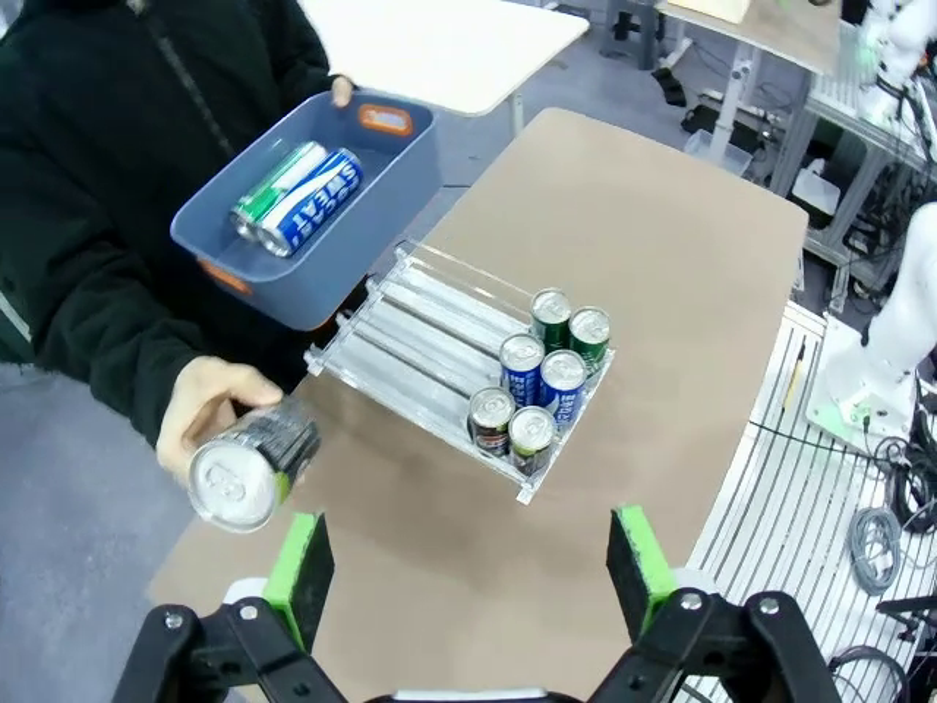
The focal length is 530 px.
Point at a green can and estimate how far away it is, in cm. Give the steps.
Location: (590, 325)
Edge pixels: (570, 341), (608, 341)
Size in the image = 608 - 570 = 38 px
Physical size ≈ 4.5 cm
Depth = focal length · physical size / size in the image = 530 · 4.5 / 38 = 62.8 cm
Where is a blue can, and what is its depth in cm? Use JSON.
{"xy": [314, 201], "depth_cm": 53.5}
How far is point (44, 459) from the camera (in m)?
1.663
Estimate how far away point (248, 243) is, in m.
0.553
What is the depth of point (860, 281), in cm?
172.8
